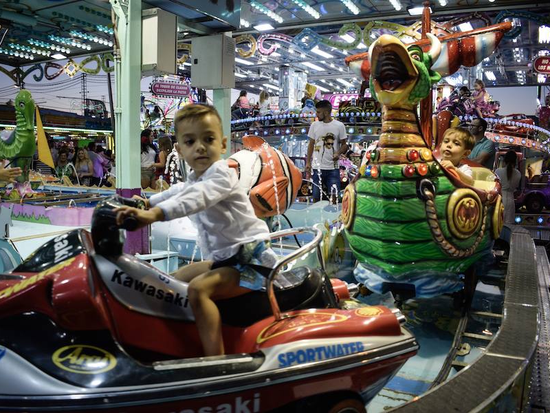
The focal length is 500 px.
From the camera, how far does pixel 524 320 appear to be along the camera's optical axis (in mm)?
2330

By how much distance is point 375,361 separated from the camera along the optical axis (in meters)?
1.89

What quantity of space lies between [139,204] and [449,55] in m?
3.07

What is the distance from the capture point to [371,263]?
3631mm

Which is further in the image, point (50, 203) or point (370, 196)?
point (50, 203)

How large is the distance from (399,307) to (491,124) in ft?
35.2

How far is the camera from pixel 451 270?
3.65 meters

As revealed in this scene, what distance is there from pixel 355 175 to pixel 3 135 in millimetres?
5044

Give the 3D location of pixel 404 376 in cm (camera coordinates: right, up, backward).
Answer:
(77, -101, -302)

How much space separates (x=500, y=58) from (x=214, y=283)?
17587 mm

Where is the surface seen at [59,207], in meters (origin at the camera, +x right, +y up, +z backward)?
(-2.51, -0.01, -5.77)

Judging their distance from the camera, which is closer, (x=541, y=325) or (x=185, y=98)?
(x=541, y=325)

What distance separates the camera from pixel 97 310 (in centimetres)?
161

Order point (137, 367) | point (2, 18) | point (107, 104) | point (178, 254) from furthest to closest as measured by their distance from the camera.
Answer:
point (107, 104) → point (2, 18) → point (178, 254) → point (137, 367)

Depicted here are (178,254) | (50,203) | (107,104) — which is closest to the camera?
(178,254)

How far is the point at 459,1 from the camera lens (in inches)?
381

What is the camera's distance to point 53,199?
21.4ft

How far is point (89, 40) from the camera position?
10442mm

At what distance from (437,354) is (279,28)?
9.87m

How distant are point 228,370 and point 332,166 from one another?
16.7ft

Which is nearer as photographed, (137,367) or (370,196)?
(137,367)

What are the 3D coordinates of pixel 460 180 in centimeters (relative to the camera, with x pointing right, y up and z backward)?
(133, 18, -363)

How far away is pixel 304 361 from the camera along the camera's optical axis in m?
1.76
